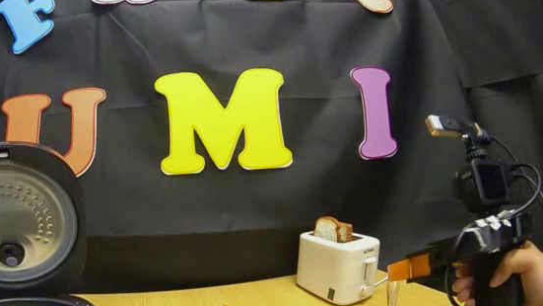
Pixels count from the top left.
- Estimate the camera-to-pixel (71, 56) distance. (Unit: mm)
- That's 704mm.
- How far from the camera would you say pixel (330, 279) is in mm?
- Somewhere near 621mm.
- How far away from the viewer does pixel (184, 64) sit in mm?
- 757mm, roughly.
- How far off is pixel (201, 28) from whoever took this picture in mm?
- It's roughly 782mm from the lens.
